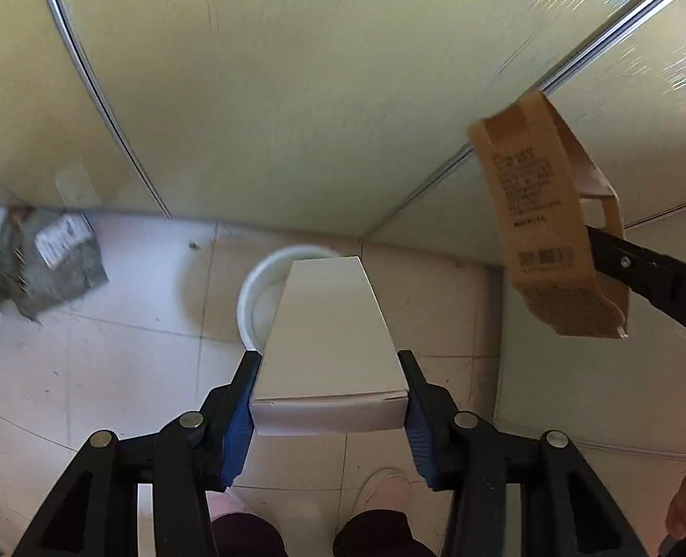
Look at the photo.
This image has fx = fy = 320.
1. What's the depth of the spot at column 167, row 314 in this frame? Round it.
49 cm
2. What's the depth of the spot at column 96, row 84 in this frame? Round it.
18 cm
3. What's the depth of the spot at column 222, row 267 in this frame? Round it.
53 cm
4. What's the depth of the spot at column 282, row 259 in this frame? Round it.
42 cm
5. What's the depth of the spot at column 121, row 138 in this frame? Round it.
27 cm
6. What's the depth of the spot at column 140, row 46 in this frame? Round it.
15 cm
